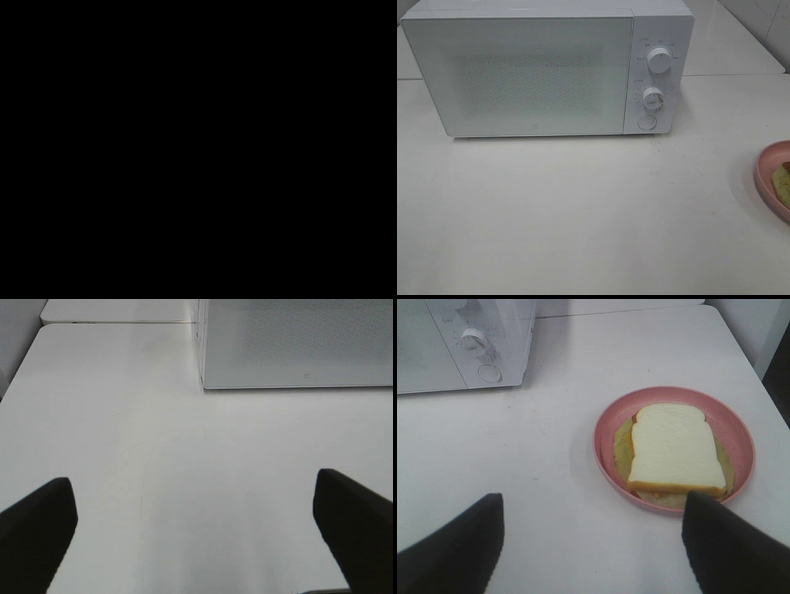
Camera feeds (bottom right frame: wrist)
Of the round pink plate at pixel [605, 437] and the sandwich at pixel [676, 449], the one with less distance to the fingertips is the sandwich.
